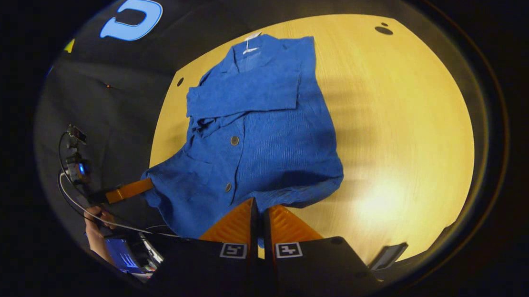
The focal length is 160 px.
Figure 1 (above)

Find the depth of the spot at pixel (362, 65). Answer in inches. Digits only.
8.7
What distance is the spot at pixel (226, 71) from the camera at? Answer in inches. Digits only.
16.1
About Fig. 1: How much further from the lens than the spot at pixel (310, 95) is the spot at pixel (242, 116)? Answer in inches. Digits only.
2.3
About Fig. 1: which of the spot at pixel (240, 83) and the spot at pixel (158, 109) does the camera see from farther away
spot at pixel (158, 109)
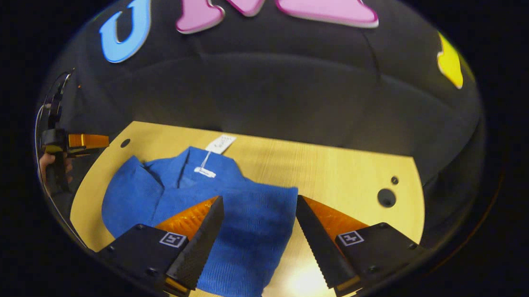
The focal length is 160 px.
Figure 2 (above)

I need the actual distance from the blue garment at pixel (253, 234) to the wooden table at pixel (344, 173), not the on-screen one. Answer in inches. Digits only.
9.4
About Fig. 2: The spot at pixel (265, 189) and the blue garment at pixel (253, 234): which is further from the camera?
spot at pixel (265, 189)
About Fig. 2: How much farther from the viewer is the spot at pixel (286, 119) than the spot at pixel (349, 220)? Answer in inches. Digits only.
10.7
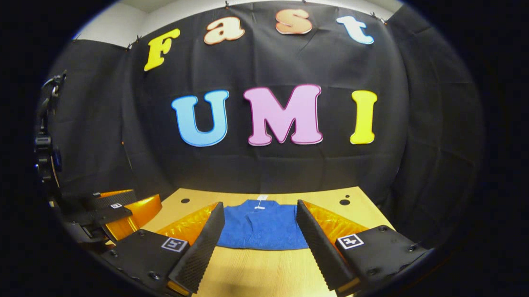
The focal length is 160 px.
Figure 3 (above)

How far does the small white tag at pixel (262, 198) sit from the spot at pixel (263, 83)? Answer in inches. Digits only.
26.0
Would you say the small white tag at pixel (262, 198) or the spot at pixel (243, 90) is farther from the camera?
small white tag at pixel (262, 198)
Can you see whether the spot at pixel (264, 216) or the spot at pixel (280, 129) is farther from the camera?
spot at pixel (280, 129)
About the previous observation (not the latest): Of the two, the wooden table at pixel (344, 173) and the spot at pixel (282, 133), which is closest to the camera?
wooden table at pixel (344, 173)
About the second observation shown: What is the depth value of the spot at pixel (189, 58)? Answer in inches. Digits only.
10.6
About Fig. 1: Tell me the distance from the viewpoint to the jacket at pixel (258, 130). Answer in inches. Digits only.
11.4
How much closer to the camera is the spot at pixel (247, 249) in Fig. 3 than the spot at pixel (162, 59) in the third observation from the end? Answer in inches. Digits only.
4.2
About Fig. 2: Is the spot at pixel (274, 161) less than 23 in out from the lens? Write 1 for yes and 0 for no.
1
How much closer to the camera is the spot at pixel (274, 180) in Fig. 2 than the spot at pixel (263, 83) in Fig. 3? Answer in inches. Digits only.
13.5
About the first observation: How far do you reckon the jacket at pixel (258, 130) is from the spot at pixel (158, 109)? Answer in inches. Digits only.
31.4
